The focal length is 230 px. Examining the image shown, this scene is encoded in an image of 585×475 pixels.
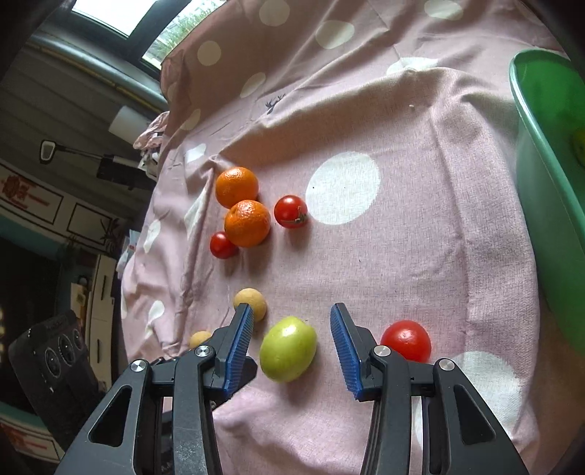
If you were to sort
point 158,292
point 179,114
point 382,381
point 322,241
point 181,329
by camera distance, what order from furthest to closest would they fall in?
point 179,114
point 158,292
point 181,329
point 322,241
point 382,381

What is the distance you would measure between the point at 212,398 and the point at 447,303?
125 millimetres

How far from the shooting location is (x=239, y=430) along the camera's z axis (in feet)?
0.393

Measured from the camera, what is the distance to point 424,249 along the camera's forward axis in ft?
0.399

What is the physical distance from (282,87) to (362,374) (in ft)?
1.249

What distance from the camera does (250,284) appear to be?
204 millimetres

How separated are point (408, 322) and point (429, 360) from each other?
1.17 inches

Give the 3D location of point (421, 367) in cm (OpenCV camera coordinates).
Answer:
(5.1, 4.6, 6.9)

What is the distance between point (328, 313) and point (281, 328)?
0.123 feet

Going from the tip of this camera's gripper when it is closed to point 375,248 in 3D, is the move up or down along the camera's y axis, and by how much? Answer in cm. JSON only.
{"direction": "up", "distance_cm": 3.8}

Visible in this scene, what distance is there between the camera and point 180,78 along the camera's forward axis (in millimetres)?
400

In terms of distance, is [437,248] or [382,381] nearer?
[382,381]

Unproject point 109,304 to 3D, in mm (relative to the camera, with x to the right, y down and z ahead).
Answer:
(-1631, 484, 1496)

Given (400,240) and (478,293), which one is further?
(400,240)

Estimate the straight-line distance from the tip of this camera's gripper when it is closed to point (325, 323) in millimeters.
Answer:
34

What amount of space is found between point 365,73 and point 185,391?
1.049 ft

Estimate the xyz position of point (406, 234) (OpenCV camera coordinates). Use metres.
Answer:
(0.075, -0.011, 0.134)

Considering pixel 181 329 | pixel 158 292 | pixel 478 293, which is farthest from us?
pixel 158 292

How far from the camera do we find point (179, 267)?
0.844ft

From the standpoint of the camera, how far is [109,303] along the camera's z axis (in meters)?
1.501

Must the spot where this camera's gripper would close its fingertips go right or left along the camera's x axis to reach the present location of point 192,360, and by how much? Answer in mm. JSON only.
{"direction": "left", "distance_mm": 39}

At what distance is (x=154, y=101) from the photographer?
0.797 meters

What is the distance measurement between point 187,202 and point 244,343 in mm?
279

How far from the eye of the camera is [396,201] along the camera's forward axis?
0.144m

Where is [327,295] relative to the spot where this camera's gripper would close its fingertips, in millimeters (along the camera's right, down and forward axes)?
(24, -5, 28)

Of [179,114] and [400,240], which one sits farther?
[179,114]

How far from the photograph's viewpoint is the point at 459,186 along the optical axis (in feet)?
0.337
